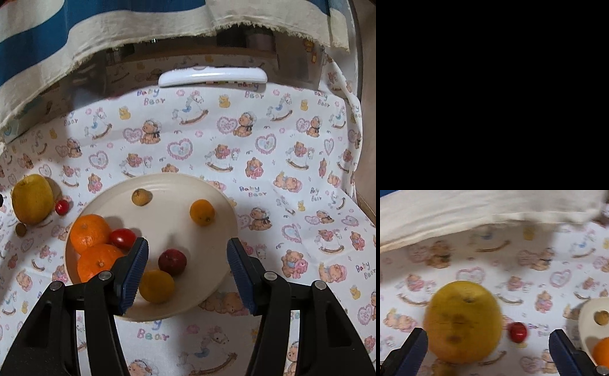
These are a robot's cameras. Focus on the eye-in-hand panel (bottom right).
From where the picture was taken, the large yellow citrus at pixel <462, 321> is about 16.3 centimetres away.
From where the picture was taken, the small red fruit at pixel <517, 331> is about 22.8 centimetres away.
From where the picture was taken, the small brown fruit at pixel <445, 371> is about 16.8 centimetres away.
From where the picture was taken, the spot at pixel <572, 265> is about 25.8 centimetres away.
From where the picture was taken, the spot at pixel <504, 247> is about 21.8 centimetres away.
